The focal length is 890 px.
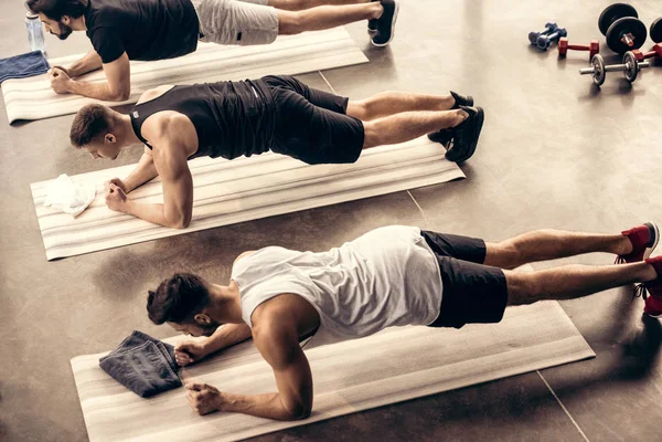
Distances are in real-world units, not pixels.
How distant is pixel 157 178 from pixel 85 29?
968mm

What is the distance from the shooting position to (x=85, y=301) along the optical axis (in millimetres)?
4051

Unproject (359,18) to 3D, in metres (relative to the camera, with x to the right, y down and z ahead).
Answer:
(0.17, -1.24, 5.45)

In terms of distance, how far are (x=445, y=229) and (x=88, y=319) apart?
171 cm

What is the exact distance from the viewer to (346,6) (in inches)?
213

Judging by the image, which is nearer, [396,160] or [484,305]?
[484,305]

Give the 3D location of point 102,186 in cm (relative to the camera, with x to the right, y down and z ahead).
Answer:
(-121, -18, 470)

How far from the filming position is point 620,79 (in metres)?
5.28

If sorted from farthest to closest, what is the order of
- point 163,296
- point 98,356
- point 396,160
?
point 396,160 > point 98,356 > point 163,296

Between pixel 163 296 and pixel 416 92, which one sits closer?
pixel 163 296

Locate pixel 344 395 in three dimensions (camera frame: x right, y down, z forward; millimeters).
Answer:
(54, 685, 3508)

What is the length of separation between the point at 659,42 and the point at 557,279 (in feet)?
8.61

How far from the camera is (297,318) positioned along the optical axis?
3098mm

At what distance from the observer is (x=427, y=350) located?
3.65 metres

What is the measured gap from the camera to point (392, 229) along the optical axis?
11.3 ft

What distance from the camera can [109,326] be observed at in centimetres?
390

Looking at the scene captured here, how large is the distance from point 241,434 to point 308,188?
62.6 inches

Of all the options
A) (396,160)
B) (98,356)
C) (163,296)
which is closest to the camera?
(163,296)

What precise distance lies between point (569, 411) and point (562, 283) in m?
0.49

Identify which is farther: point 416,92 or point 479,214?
point 416,92

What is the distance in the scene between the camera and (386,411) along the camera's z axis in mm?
3453

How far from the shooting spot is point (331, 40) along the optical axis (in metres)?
5.84

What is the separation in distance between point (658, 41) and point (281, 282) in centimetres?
340
